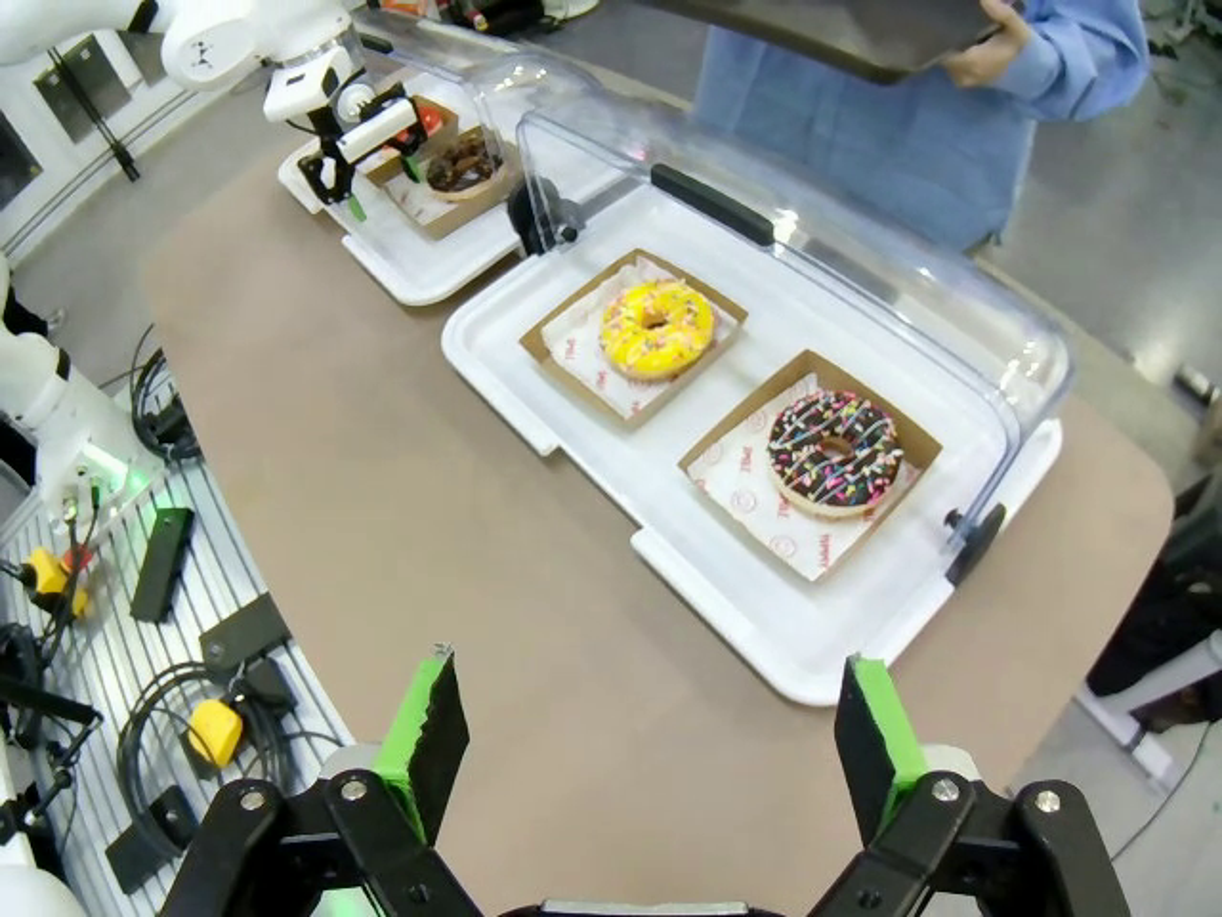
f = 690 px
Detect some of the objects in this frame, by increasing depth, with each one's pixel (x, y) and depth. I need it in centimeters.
- clear plastic lid: [980, 352]; 31.0 cm
- white plastic tray: [797, 635]; 43.2 cm
- chocolate sprinkle donut: [833, 451]; 45.6 cm
- brown cardboard box: [810, 547]; 45.8 cm
- clear plastic lid: [487, 81]; 52.3 cm
- yellow frosted donut: [655, 329]; 54.6 cm
- brown cardboard box: [533, 342]; 56.3 cm
- white plastic tray: [415, 268]; 67.2 cm
- brown cardboard box: [438, 218]; 67.7 cm
- chocolate sprinkle donut: [468, 163]; 71.8 cm
- brown cardboard box: [384, 165]; 76.0 cm

